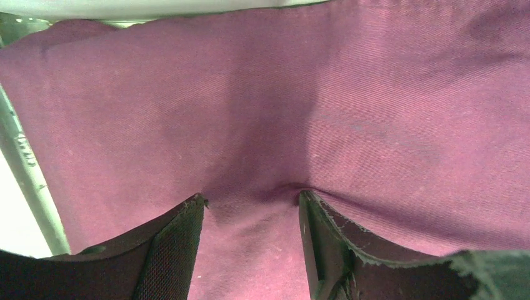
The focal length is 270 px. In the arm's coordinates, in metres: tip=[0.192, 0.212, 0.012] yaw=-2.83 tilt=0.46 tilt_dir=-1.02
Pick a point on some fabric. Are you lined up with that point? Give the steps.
Fabric: at (350, 99)
Where the gripper would land: (256, 189)
Offset right in the picture ≈ 0.045 m
Offset up in the picture ≈ 0.054 m
Picture right, in the arm's axes = (cos(yaw), sin(yaw)) = (cos(-2.83), sin(-2.83)) = (-0.952, -0.307)
Picture up, in the arm's axes = (-sin(yaw), cos(yaw)) = (0.307, -0.952)
Move = offset right × picture right + offset up × picture up = 0.045 × (-0.952, -0.307) + 0.054 × (0.307, -0.952) = (-0.026, -0.065) m
New position = tip + move = (0.192, 0.212) + (-0.026, -0.065) = (0.166, 0.147) m
Length of the move = √((-0.026)² + (-0.065)²) = 0.070 m
Lined up (within 0.02 m)? 0.070 ≥ 0.02, so no
